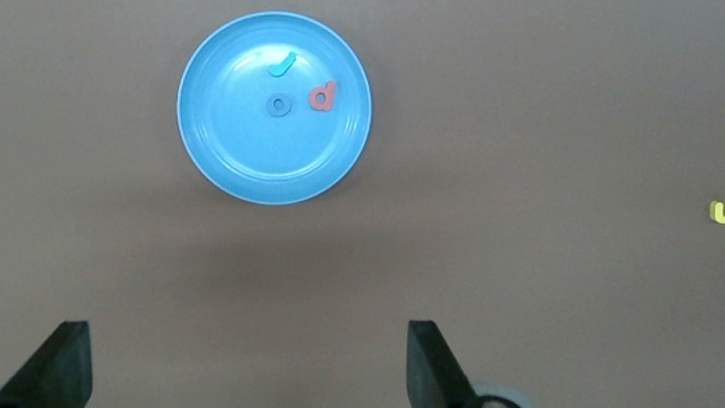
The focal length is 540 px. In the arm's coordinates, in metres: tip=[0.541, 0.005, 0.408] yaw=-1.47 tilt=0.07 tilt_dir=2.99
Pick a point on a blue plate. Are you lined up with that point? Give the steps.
Blue plate: at (275, 106)
Spot straight below the gripper: (281, 129)
Gap right in the picture ≈ -0.006 m
Gap up in the picture ≈ 0.025 m
Picture right, in the arm's axes = (cos(yaw), sin(yaw)) = (cos(-1.47), sin(-1.47)) = (0.101, -0.995)
Picture up, in the arm's axes = (-sin(yaw), cos(yaw)) = (0.995, 0.101)
Move = gap right × picture right + gap up × picture up = -0.006 × (0.101, -0.995) + 0.025 × (0.995, 0.101) = (0.024, 0.008) m
Target = tip + move = (0.541, 0.005) + (0.024, 0.008) = (0.565, 0.013) m
Distance to move = √(0.024² + 0.008²) = 0.025 m
Lined up (within 0.02 m)? 0.025 ≥ 0.02, so no
